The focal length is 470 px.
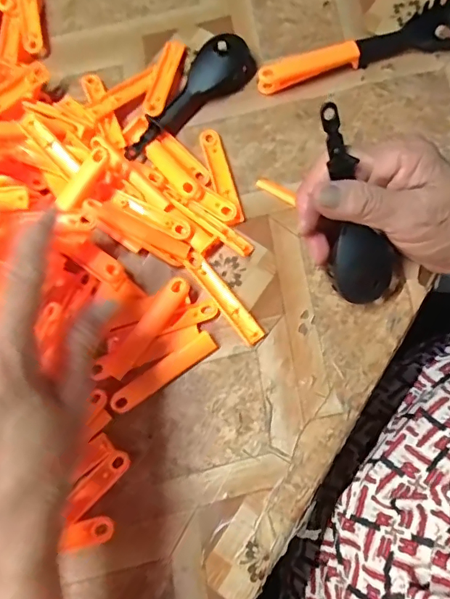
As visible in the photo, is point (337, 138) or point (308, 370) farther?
point (308, 370)

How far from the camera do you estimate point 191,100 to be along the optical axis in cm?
34.7

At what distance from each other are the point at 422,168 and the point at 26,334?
219 millimetres

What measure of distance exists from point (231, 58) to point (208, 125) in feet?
0.165

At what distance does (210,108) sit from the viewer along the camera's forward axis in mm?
359

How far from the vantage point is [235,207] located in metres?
0.332

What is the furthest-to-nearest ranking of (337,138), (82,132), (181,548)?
1. (82,132)
2. (181,548)
3. (337,138)

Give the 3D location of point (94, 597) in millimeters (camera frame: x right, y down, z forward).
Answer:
(-75, 173, 274)

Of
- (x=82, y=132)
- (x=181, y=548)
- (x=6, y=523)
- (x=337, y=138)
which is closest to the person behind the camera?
(x=6, y=523)

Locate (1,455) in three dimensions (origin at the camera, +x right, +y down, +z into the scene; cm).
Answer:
(-9.3, 6.5, 19.7)

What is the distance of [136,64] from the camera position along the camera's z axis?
1.228 feet

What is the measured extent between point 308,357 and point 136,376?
112mm

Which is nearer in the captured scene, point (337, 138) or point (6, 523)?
point (6, 523)

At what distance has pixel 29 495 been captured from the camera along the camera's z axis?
198 mm

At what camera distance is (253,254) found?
1.079 ft

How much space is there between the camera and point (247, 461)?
291 millimetres

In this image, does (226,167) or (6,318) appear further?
(226,167)

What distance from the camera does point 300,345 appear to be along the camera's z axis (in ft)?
1.020

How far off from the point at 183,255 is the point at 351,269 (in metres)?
0.112

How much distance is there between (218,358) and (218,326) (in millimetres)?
21

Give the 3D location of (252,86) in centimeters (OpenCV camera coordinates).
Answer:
(2.1, -16.2, 36.0)

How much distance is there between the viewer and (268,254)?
1.082 feet

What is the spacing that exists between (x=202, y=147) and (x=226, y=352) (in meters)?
0.152
